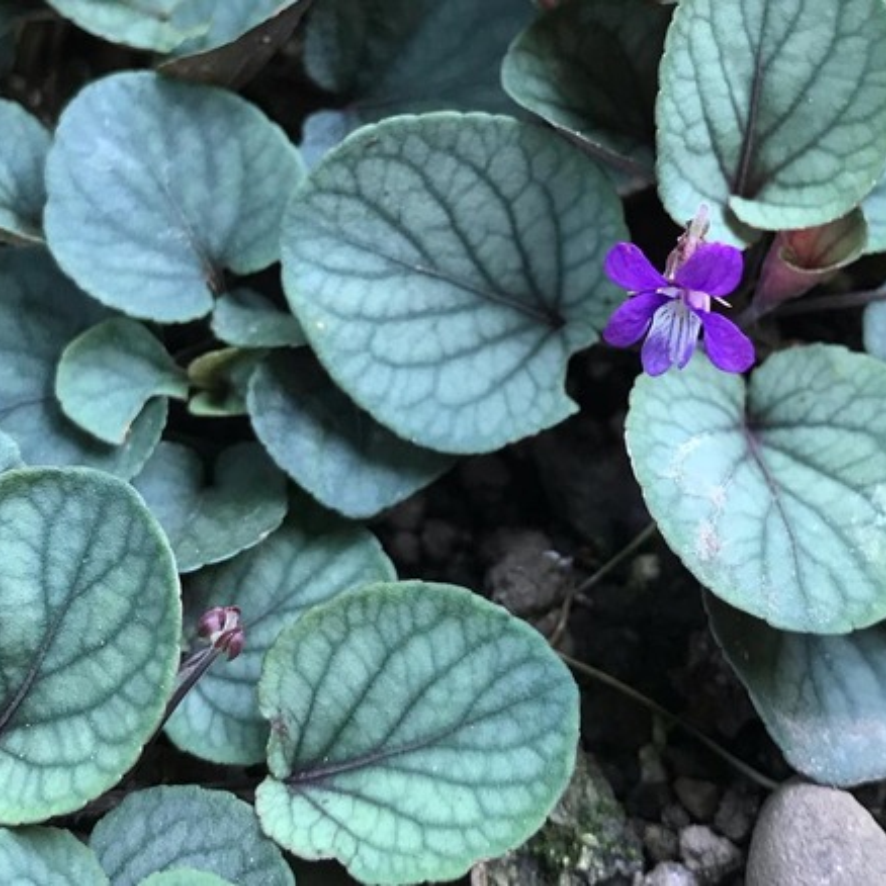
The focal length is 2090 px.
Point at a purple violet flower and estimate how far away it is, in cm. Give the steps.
Position in the image: (678, 306)
Edges: (605, 270), (753, 344)
Apparent size = √((753 − 605)² + (344 − 270)²) = 165 px
Physical size ≈ 1.7 cm
Depth = focal length × physical size ÷ apparent size = 2090 × 1.7 ÷ 165 = 21.5 cm
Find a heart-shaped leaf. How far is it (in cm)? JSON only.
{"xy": [21, 642], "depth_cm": 20.5}
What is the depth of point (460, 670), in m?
0.212
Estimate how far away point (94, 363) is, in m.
0.234
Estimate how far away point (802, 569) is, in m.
0.218
